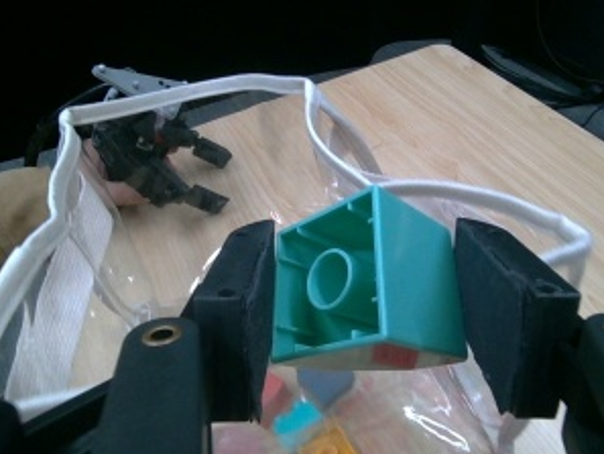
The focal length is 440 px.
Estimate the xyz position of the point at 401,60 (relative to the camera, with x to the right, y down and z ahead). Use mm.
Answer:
(146, -244, 634)

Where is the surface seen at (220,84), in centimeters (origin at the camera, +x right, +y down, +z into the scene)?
(-5.8, -10.2, 32.0)

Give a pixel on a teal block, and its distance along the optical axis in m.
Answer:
(365, 277), 0.108 m

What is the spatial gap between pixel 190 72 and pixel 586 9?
50.52 inches

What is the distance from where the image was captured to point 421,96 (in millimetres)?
571

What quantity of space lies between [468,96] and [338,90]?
0.17 meters

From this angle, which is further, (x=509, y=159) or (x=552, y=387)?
(x=509, y=159)

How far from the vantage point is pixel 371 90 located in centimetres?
59.0

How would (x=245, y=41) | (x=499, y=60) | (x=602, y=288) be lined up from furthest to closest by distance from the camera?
(x=499, y=60) → (x=245, y=41) → (x=602, y=288)

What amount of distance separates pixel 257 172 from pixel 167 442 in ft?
1.53

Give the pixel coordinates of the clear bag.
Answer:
[80,243]

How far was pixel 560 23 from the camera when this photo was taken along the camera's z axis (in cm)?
142.9

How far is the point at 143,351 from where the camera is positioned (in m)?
0.07

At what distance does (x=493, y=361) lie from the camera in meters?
0.08

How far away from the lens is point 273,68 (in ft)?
4.88

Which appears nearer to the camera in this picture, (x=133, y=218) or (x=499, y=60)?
(x=133, y=218)

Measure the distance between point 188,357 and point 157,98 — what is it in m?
0.28

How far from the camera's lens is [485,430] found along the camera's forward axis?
0.31 metres

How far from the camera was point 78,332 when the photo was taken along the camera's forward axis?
23.8 centimetres
